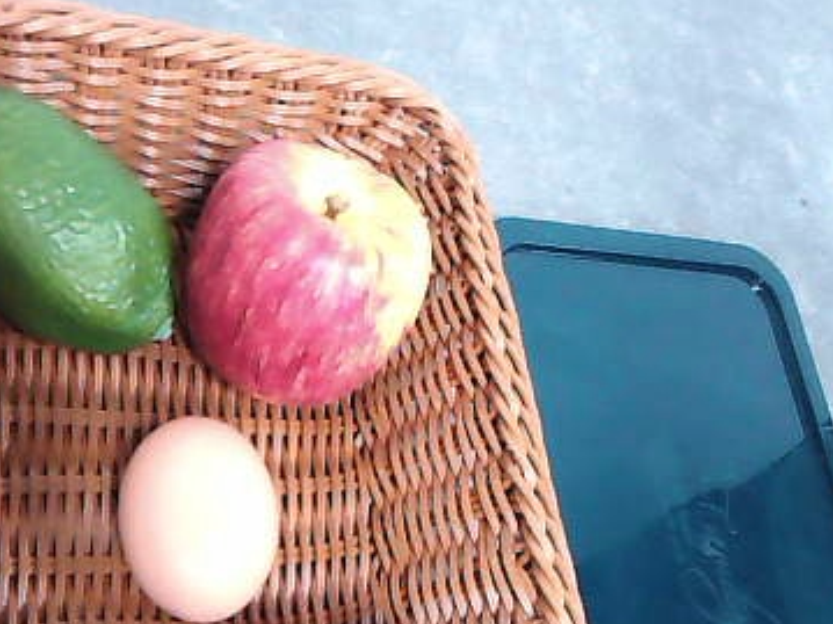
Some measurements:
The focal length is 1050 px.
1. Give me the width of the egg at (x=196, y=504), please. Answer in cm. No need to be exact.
The egg at (x=196, y=504) measures 4 centimetres across.
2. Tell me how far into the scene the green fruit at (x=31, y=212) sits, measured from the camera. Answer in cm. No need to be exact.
Along the camera's viewing axis, the green fruit at (x=31, y=212) is 28 centimetres out.
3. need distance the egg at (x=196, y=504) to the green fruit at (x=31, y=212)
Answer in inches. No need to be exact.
Straight-line distance, the egg at (x=196, y=504) to the green fruit at (x=31, y=212): 3 inches.
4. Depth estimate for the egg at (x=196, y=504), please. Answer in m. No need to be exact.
The range from the camera to the egg at (x=196, y=504) is 0.28 metres.
